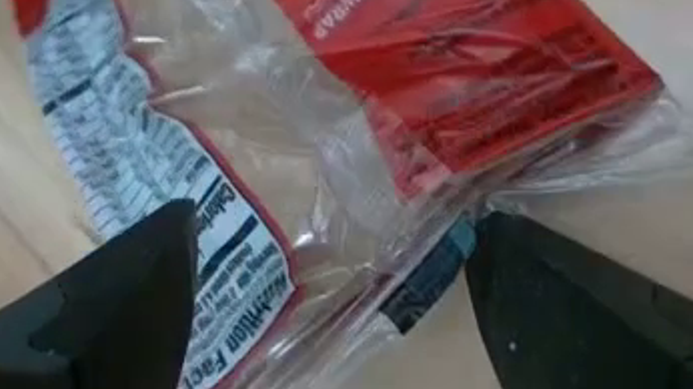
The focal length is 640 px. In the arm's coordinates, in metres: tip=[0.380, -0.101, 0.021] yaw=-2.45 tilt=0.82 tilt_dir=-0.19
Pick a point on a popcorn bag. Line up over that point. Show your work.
Popcorn bag: at (321, 63)
Going straight down, the gripper lands at: (372, 233)
Gap right in the picture ≈ -0.010 m
Gap up in the picture ≈ 0.035 m
Picture right, in the arm's axes = (cos(yaw), sin(yaw)) = (cos(-2.45), sin(-2.45)) = (-0.770, -0.638)
Picture up, in the arm's axes = (-sin(yaw), cos(yaw)) = (0.638, -0.770)
Move = gap right × picture right + gap up × picture up = -0.010 × (-0.770, -0.638) + 0.035 × (0.638, -0.770) = (0.030, -0.021) m
New position = tip + move = (0.380, -0.101) + (0.030, -0.021) = (0.410, -0.122) m
Distance to move = √(0.030² + (-0.021)²) = 0.037 m
Lined up already (within 0.02 m)? 0.037 ≥ 0.02, so no
